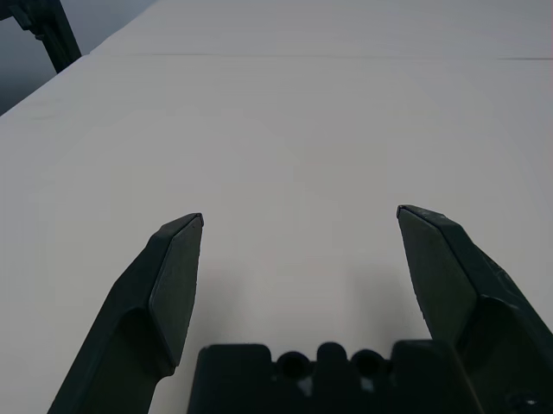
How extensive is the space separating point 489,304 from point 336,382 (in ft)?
0.13

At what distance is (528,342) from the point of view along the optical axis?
0.06 metres

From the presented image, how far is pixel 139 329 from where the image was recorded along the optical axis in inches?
3.00

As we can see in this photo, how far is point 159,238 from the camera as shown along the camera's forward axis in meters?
0.10

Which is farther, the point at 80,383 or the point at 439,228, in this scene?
the point at 439,228

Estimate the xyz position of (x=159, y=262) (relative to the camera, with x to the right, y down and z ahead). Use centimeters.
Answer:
(-3.0, 1.4, 8.7)

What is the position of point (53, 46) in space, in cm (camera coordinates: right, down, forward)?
(-40.7, -29.6, 61.6)

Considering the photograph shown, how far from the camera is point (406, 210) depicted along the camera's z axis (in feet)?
0.38

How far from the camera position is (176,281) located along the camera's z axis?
3.73 inches

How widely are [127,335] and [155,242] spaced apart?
0.03 metres

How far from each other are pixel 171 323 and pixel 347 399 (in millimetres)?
51

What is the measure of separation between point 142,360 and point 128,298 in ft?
0.05

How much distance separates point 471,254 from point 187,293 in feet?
0.26

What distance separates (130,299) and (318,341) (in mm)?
96

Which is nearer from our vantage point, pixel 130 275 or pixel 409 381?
pixel 409 381

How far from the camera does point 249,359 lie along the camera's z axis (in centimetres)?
5.9

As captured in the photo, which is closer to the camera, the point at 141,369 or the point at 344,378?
the point at 344,378

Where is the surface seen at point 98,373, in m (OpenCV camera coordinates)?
(-0.033, 0.031, 0.063)

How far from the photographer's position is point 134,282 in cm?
8.1

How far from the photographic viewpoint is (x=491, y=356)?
72 mm

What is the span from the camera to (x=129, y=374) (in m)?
0.07
